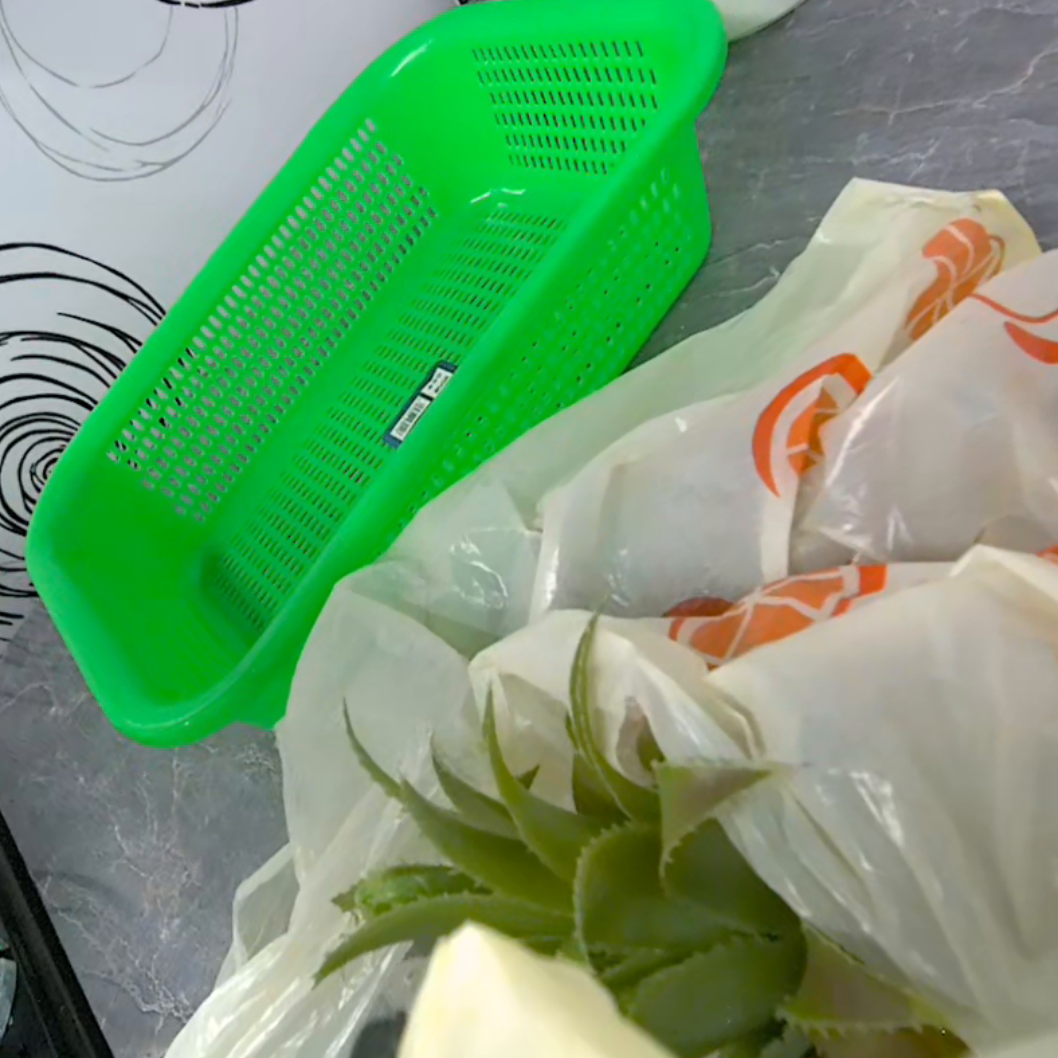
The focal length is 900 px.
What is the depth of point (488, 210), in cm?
56.2
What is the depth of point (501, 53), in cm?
48.7
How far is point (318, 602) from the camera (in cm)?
32.8
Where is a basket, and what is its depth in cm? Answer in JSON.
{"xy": [467, 247], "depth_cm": 55.5}
